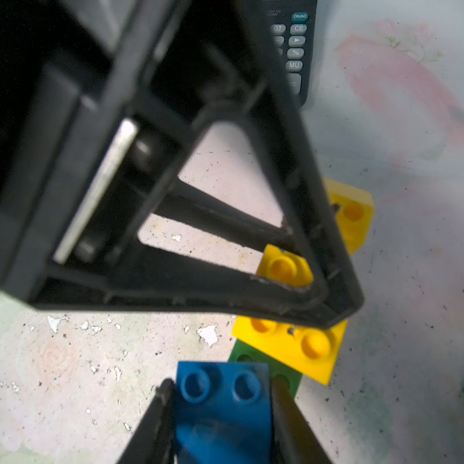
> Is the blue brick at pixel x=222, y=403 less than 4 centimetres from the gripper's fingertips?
yes
